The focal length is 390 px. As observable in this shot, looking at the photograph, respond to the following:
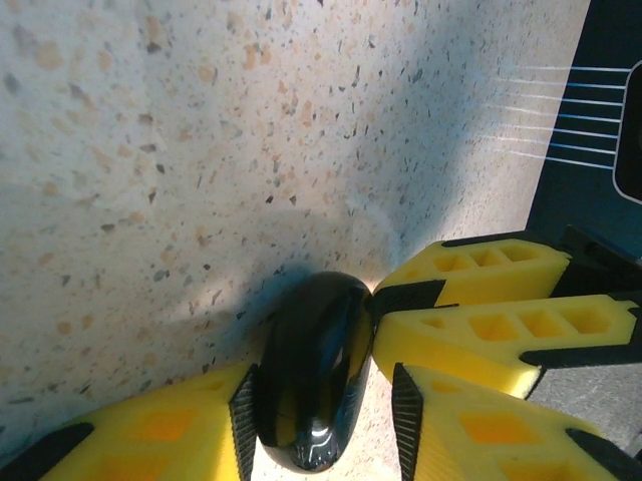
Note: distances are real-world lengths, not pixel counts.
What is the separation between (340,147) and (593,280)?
0.301 ft

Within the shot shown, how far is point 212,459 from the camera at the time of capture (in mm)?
62

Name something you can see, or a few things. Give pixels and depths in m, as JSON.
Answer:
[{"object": "case", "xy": [310, 331], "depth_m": 0.084}]

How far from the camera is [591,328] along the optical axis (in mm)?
100

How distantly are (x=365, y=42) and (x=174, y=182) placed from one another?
0.213 ft

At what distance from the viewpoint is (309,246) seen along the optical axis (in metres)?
0.11

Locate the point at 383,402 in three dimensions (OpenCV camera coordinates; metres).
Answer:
(0.033, 0.087, 0.207)

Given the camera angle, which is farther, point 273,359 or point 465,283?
point 465,283

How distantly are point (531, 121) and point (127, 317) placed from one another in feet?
1.14

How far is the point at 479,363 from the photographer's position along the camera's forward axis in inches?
3.54

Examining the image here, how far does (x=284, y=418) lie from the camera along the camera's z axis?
8.2 centimetres

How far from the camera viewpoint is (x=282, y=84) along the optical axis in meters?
0.08

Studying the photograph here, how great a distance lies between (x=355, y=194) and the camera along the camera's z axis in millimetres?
120

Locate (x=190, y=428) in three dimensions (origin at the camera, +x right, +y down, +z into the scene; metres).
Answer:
(-0.022, 0.031, 0.064)

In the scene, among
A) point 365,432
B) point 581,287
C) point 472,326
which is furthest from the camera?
point 365,432

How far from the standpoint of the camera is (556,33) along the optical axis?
11.81 inches

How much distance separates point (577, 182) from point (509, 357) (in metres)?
0.52

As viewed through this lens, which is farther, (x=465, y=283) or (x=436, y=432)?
(x=465, y=283)
